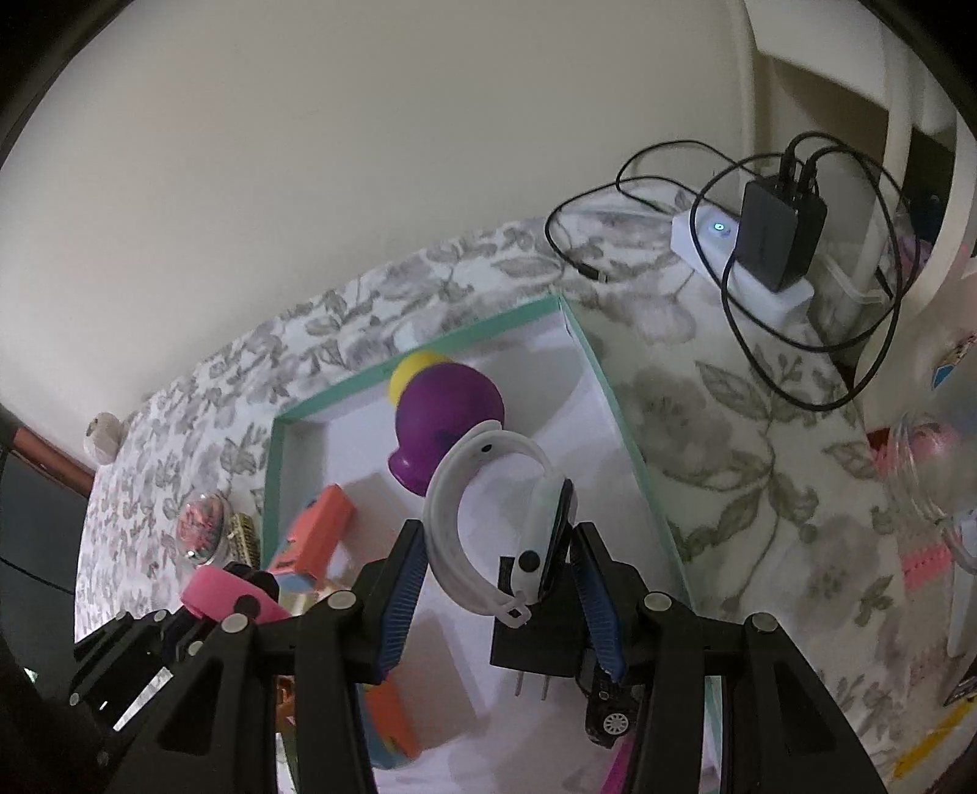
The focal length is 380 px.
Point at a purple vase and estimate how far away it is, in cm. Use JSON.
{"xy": [446, 398], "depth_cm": 17.6}
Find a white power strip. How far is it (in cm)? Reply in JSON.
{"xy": [778, 309], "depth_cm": 17.5}
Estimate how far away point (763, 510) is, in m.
0.15
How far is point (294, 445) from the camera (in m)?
0.26
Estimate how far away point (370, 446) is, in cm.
24.6
